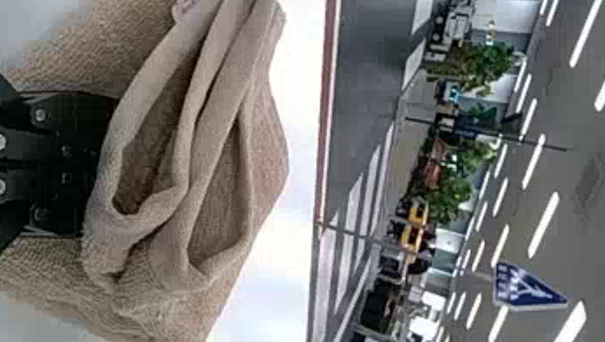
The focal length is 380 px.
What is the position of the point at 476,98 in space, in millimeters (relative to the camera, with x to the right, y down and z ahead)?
(3871, -1625, 8623)

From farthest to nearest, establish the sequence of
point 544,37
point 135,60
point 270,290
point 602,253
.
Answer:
point 544,37 > point 602,253 > point 270,290 > point 135,60

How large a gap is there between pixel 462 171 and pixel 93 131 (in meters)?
8.858

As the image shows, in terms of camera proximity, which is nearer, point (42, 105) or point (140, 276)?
point (42, 105)

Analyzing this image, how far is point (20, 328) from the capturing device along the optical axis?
23.3 centimetres

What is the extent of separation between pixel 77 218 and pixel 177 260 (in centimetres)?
4.9

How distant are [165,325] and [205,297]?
0.040 metres

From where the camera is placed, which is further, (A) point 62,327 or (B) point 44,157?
(A) point 62,327

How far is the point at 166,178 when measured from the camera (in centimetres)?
17.7

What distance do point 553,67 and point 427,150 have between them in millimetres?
2779

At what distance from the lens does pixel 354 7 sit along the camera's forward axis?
3.132m

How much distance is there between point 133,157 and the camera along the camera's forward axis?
180 mm

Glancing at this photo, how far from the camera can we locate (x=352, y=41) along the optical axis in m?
3.309

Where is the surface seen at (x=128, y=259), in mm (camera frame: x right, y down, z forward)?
(-85, 43, 181)

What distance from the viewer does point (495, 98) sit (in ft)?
27.988

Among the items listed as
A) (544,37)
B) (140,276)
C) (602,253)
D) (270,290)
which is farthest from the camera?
(544,37)

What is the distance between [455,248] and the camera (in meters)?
9.005

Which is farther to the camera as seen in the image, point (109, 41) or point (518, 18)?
point (518, 18)

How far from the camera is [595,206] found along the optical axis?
14.441 feet

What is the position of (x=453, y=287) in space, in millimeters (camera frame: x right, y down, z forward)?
(3454, 2669, 8904)

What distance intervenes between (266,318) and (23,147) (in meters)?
0.460

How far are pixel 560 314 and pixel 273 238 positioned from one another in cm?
519.5

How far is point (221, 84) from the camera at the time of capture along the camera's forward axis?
189mm
